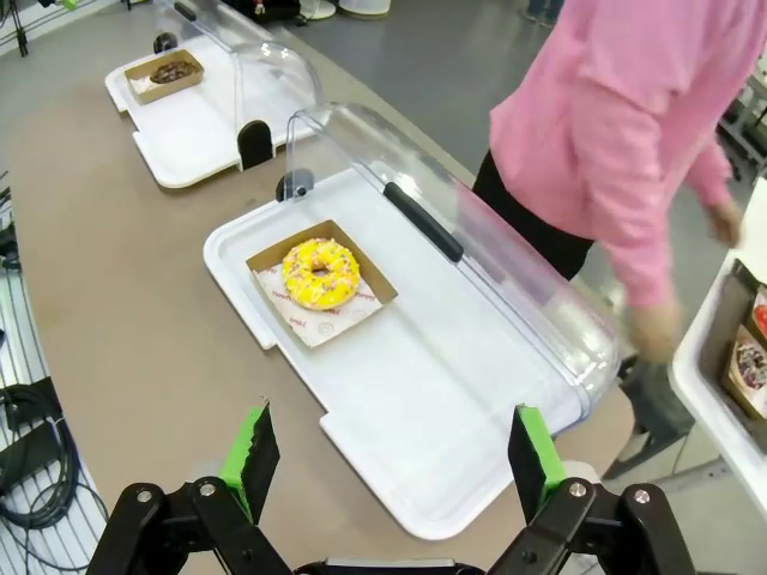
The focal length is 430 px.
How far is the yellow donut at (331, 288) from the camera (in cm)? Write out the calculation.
Real size ≈ 9.2 cm
Edge pixels: (282, 274), (358, 274)
Apparent size = 358 - 282 = 76 px
Depth = focal length × real size / apparent size = 430 × 9.2 / 76 = 52.1 cm
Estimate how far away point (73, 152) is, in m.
0.60
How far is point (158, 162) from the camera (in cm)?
58.3
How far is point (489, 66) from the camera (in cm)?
266.2
